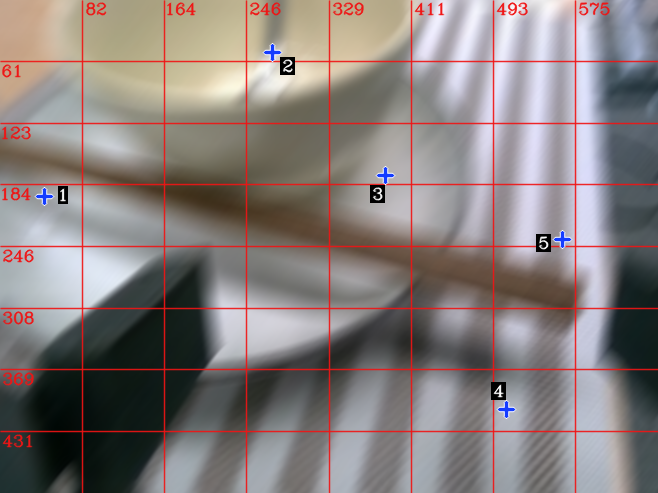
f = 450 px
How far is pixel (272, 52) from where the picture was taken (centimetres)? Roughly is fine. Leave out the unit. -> 19
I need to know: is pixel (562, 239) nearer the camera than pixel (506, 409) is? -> nope
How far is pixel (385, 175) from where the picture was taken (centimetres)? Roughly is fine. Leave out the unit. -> 19
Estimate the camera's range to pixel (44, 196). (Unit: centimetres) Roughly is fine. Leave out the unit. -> 18
